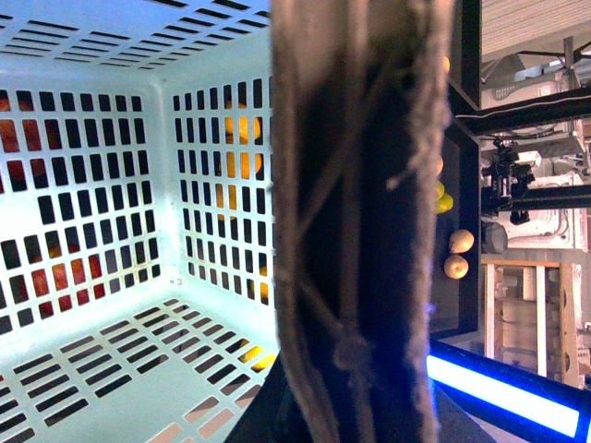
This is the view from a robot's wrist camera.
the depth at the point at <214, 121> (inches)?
9.8 in

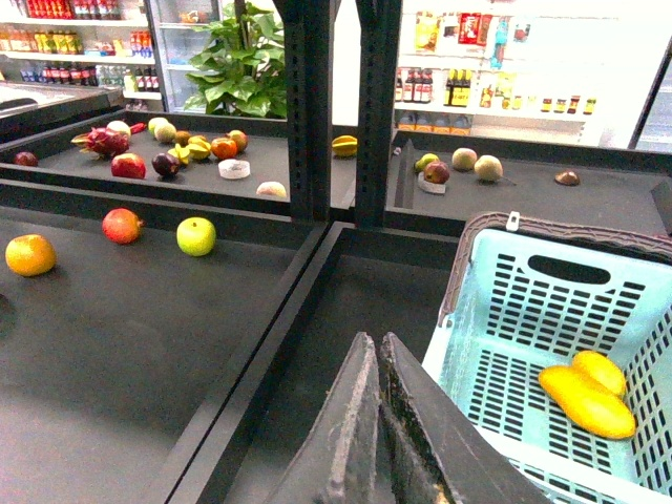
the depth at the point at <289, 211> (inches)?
40.2 in

